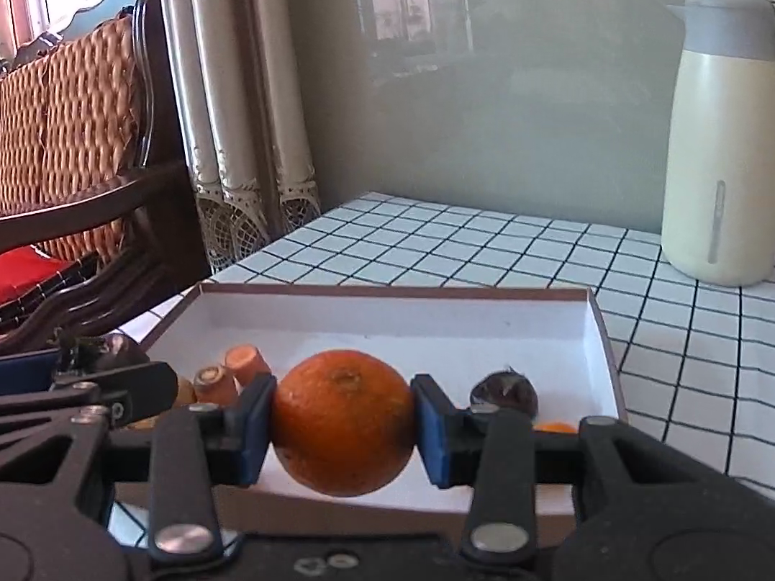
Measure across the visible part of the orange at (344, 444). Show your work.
Real span ≈ 3.5 cm
Edges: (344, 349), (344, 497)
Span in the image = 497 - 349 = 148 px
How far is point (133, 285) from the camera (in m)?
0.88
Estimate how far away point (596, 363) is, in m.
0.34
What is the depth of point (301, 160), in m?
0.80
